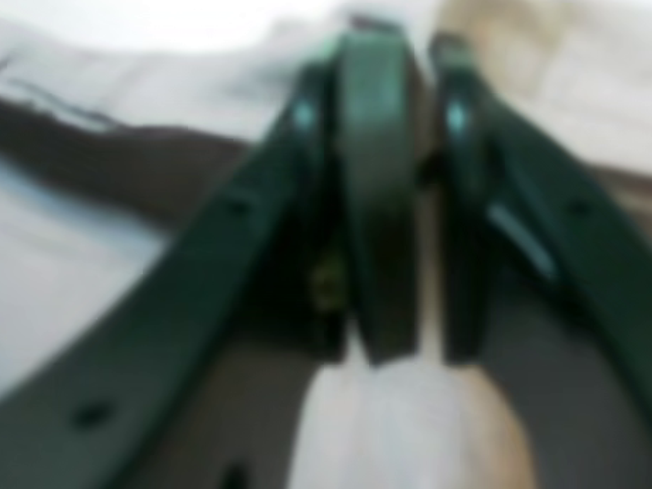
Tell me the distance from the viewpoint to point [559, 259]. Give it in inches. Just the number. 3.0
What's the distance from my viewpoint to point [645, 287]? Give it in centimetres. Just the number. 7.1
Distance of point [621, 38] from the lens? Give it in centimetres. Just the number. 17.1
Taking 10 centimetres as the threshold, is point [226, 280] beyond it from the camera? No.
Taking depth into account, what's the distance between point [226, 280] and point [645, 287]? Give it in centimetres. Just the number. 4.0
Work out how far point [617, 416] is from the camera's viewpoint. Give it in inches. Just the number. 2.5
